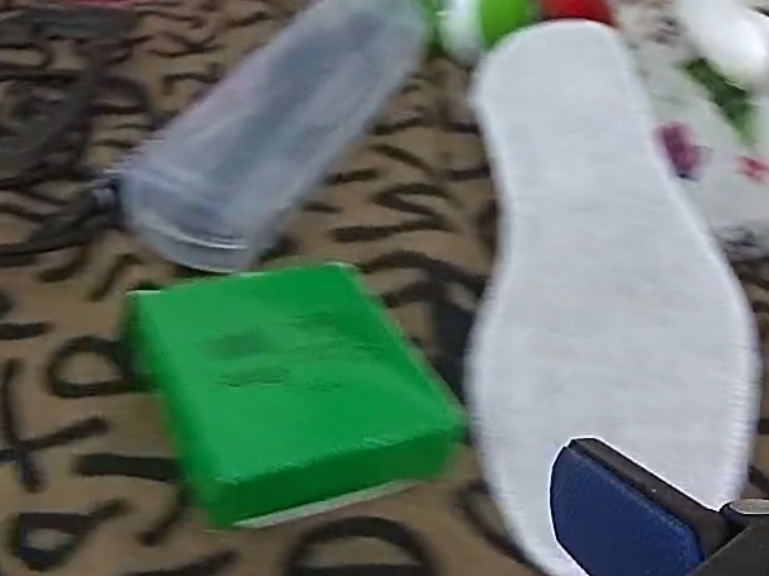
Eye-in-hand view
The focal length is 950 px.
Q: To slide the white insole seen at 608,256 away from the centre of the photo, which side of it should I push, left or right?
A: left
Q: Claim one: the white printed pouch seen at 767,142 sits left of the white insole seen at 608,256. Claim two: the white printed pouch seen at 767,142 sits right of the white insole seen at 608,256. Which claim is false, the second claim or the first claim?
A: the first claim
Q: Reading the image line by line, starting at the top like a page of text, which of the white printed pouch seen at 767,142 or the white insole seen at 608,256 comes earlier?
A: the white printed pouch
Q: Viewed upside down, would the white printed pouch seen at 767,142 look lower in the photo than the white insole seen at 608,256?
A: yes
